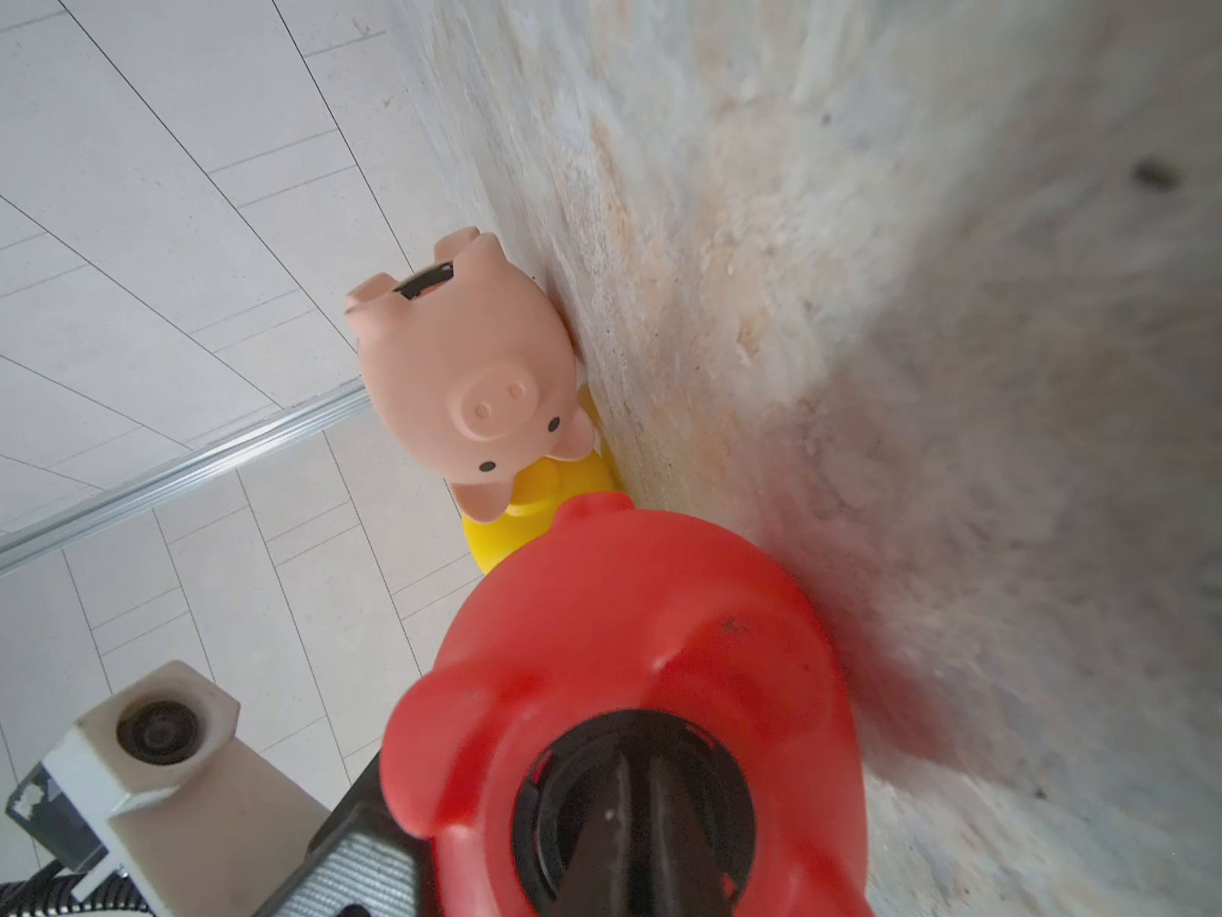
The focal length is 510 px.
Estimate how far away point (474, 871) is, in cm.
9.1
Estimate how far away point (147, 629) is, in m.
0.732
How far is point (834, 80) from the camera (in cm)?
6.0
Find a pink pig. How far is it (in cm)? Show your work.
Location: (468, 371)
Endpoints: (389, 429), (556, 312)
Apparent size = sqrt((556 - 389)^2 + (429 - 312)^2) = 204 px
Physical size: about 9.2 cm
Depth = focal length * physical size / apparent size = 510 * 9.2 / 204 = 23.0 cm
